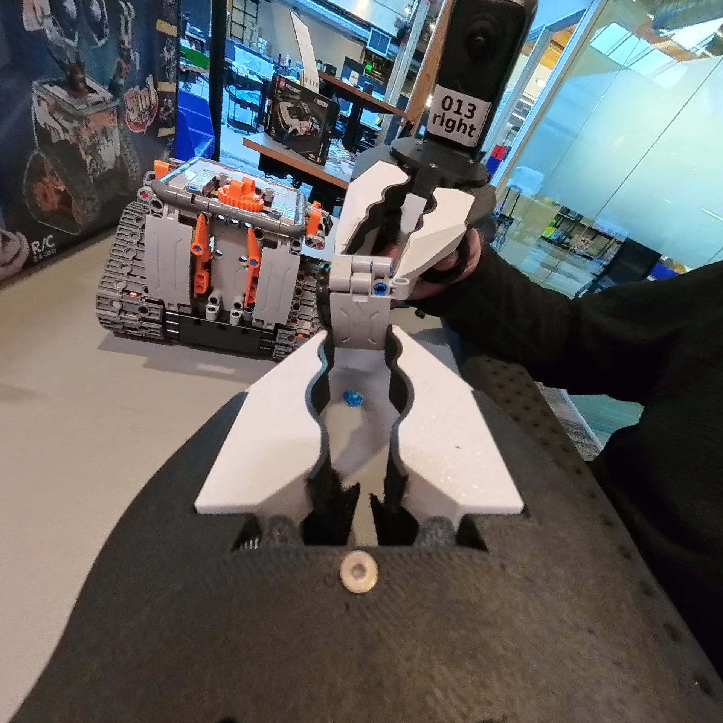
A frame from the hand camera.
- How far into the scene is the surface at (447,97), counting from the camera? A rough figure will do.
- About 203 millimetres
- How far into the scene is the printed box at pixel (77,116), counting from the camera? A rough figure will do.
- About 238 millimetres
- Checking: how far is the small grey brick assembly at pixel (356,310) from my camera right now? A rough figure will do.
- About 122 millimetres
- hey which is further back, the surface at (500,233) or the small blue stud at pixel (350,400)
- The surface at (500,233)
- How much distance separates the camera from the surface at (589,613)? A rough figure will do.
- About 48 millimetres
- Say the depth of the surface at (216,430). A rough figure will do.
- About 80 millimetres
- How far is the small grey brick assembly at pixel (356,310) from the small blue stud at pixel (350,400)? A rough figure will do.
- About 140 millimetres
